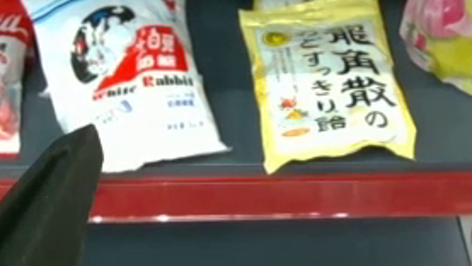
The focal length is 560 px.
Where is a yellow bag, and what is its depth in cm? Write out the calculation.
Position in the image: (331, 98)
Endpoints: (257, 95), (393, 75)
Size in pixels = sqrt((393 - 257)**2 + (95 - 75)**2) = 137 px
Real size ~ 12.0 cm
Depth = focal length * real size / size in pixels = 560 * 12.0 / 137 = 49.1 cm
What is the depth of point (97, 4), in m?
0.461
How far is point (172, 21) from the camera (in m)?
0.477
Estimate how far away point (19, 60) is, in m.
0.489
